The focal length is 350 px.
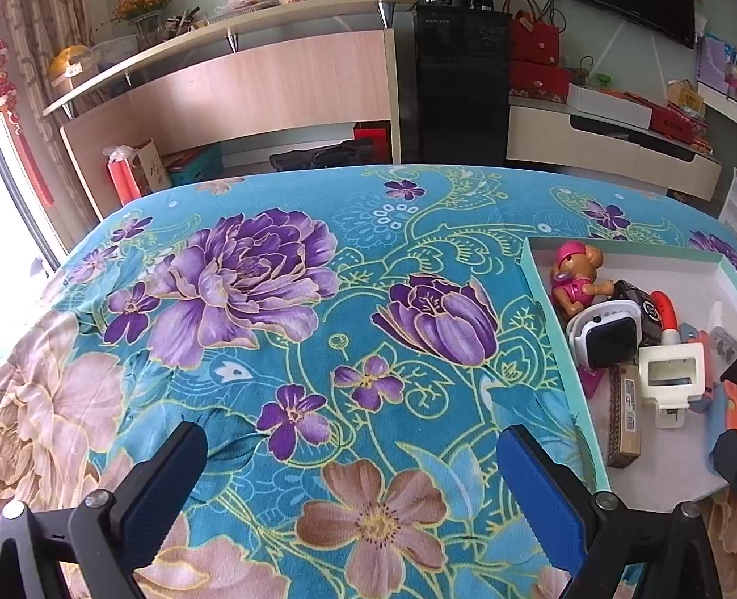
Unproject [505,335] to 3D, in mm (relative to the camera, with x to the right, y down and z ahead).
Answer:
(98, 24, 233)

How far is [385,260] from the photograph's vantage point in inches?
11.74

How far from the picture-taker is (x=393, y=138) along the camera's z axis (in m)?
0.94

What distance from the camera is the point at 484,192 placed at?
0.36m

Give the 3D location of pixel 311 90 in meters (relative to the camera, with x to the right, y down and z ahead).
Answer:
(-0.217, -0.847, 1.212)

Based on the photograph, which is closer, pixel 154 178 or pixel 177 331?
pixel 177 331

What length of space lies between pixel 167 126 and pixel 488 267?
5.362 feet

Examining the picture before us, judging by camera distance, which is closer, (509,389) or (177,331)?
(509,389)

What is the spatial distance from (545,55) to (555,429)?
152.9 centimetres

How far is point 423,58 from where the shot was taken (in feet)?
3.17

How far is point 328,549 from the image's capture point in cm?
13.7

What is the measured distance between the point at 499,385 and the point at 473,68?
1.17m

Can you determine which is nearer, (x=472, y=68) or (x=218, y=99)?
(x=472, y=68)

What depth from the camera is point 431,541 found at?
13.9 centimetres

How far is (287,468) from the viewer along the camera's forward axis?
0.17 meters

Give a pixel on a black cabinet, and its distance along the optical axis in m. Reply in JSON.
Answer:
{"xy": [462, 87], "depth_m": 1.026}

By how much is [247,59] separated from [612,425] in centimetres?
153.8

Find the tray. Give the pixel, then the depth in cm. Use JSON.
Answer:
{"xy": [567, 376], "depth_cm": 18.6}

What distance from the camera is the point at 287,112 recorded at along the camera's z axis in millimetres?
1281
